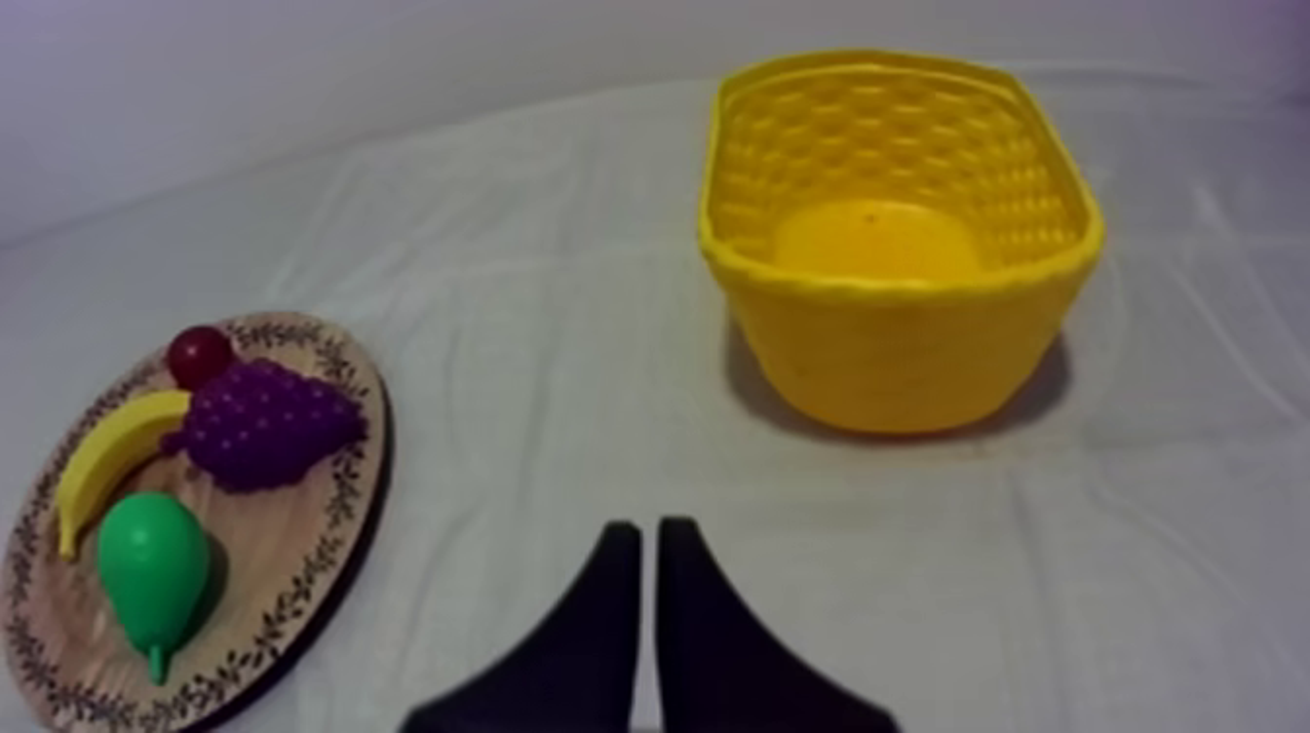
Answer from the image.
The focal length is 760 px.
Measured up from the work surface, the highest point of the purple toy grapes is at 5.2 cm.
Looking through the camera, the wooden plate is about 33.0 cm away.
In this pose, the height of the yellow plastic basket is 10.5 cm.
